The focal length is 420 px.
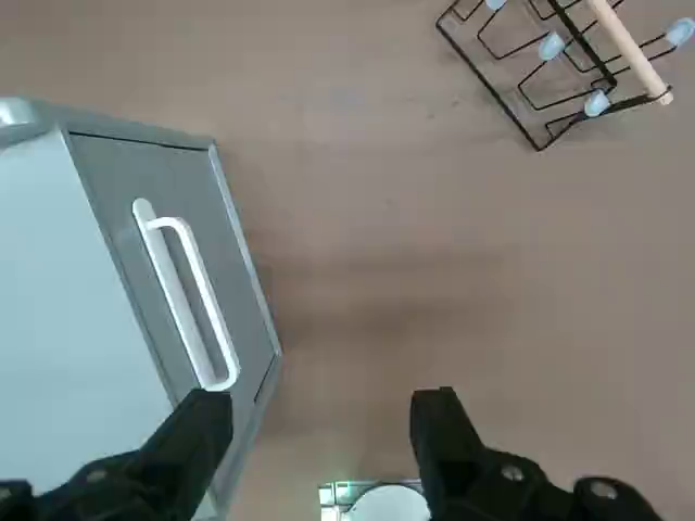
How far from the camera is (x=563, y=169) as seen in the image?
598 mm

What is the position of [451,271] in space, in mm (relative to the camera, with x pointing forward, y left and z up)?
(632, -151, -10)

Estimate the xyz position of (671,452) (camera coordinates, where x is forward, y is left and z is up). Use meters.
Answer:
(0.695, -0.535, -0.313)

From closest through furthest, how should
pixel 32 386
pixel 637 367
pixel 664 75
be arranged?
pixel 32 386, pixel 664 75, pixel 637 367

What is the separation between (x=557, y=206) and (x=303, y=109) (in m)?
0.391

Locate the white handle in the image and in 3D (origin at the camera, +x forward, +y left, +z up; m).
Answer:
(187, 294), at (0.389, 0.152, -0.028)

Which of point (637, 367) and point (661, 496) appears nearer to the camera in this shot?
point (637, 367)

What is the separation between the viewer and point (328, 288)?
0.640 metres

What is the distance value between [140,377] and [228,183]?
1.150 ft

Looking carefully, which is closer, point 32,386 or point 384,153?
point 32,386

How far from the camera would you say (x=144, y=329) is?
31.8 cm

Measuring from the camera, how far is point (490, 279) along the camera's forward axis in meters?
0.634

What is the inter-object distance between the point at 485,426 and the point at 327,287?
13.82 inches

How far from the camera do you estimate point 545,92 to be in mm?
575

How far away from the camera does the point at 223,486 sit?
377mm

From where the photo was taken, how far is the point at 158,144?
0.428 meters

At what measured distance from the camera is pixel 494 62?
568mm

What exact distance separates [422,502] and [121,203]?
0.655m
